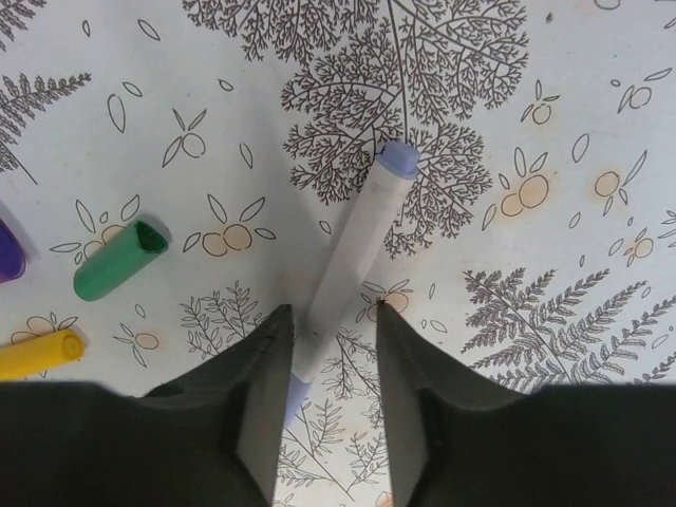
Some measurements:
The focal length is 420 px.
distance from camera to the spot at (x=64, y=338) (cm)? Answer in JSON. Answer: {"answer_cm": 14.6}
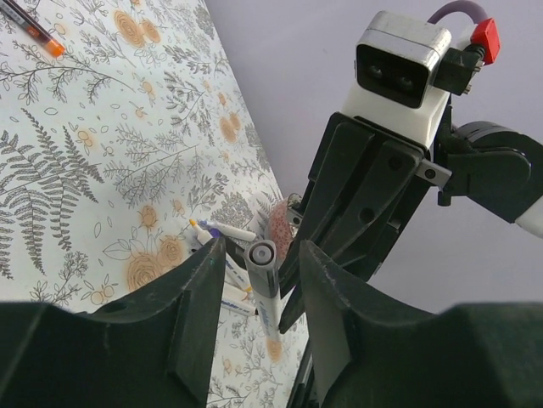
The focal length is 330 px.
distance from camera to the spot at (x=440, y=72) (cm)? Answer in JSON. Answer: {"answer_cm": 16.8}
